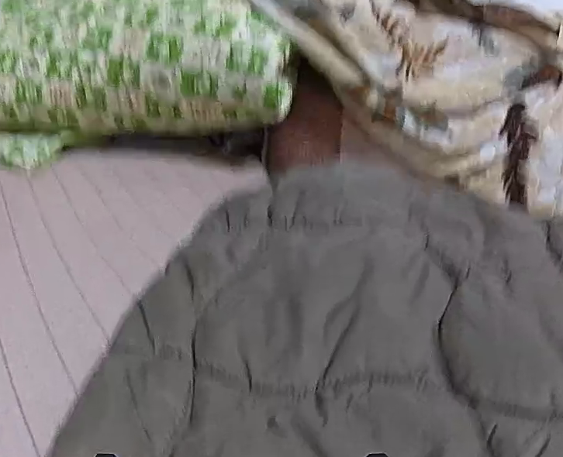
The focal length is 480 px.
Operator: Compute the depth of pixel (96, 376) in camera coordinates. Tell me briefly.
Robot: Maybe 6.0 in.
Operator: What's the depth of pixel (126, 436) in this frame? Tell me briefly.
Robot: The depth is 4.9 in.
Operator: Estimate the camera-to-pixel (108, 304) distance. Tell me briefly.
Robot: Around 12.9 in.
